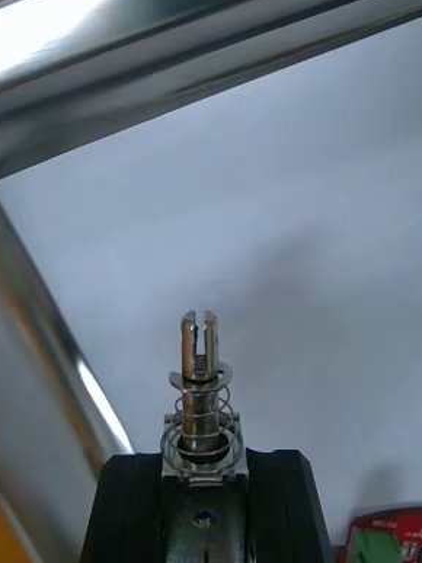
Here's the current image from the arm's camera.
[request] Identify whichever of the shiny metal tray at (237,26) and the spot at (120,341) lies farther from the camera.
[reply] spot at (120,341)
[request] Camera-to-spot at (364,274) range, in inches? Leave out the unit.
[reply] 4.9
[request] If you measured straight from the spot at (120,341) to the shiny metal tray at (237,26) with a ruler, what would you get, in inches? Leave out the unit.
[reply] 3.0
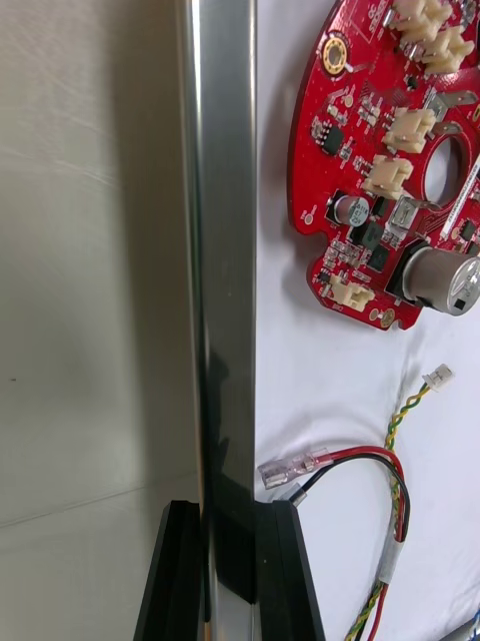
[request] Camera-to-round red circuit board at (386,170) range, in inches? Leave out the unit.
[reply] 4.7
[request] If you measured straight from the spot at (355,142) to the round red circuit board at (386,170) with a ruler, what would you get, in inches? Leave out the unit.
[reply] 0.5
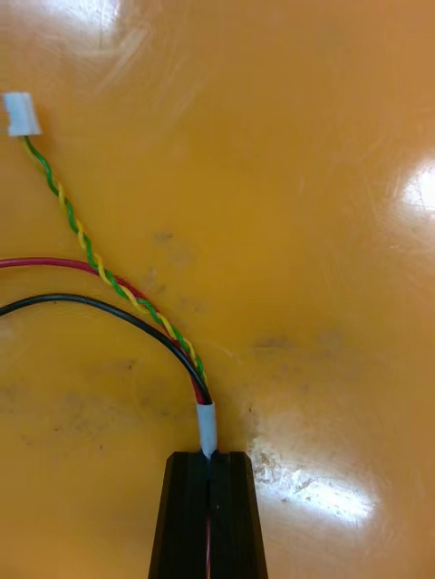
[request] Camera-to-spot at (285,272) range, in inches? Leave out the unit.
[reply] 3.4
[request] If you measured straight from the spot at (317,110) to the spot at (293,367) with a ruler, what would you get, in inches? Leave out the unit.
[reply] 2.4
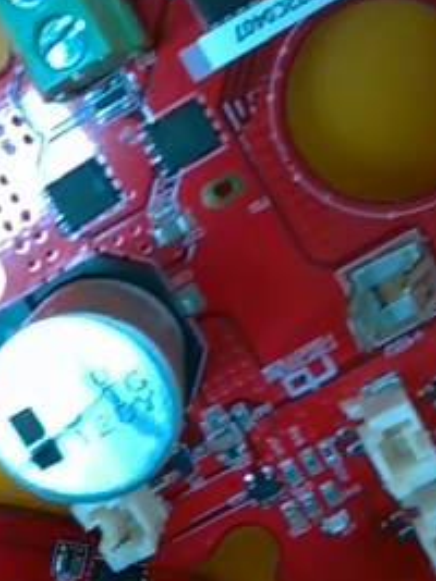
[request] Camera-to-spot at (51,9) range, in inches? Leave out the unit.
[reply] 2.5
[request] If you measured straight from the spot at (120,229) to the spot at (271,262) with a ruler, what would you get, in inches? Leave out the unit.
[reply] 0.6
